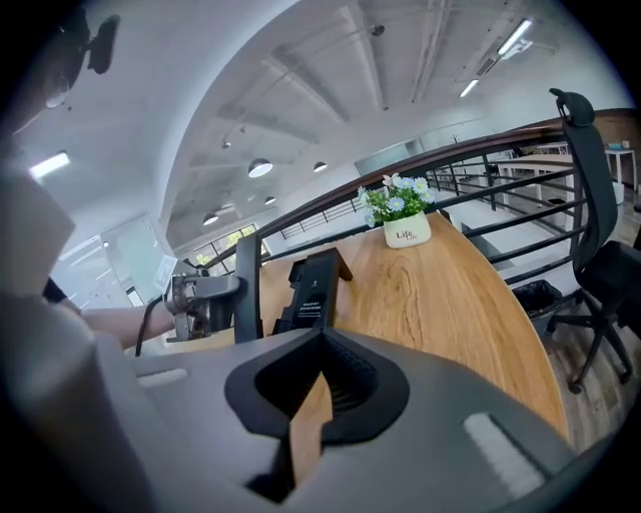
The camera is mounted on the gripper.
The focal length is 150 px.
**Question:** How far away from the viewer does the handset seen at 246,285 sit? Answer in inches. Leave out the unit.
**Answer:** 8.7

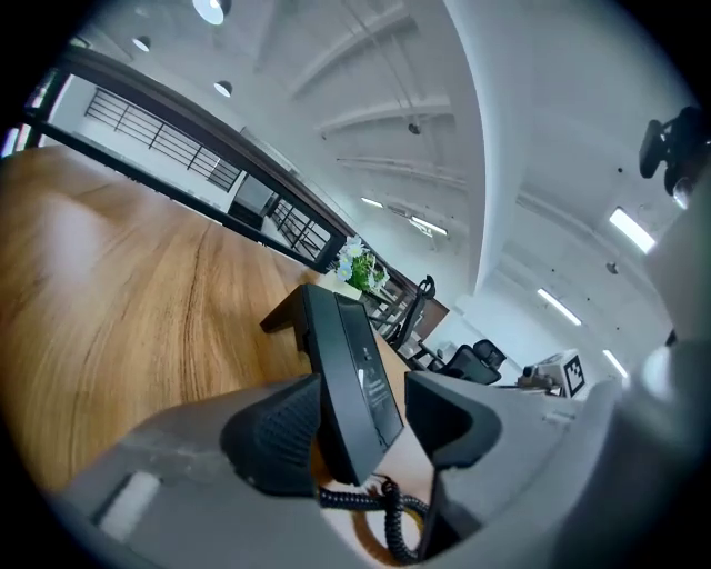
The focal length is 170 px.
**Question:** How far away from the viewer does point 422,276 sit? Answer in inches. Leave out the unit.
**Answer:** 206.5

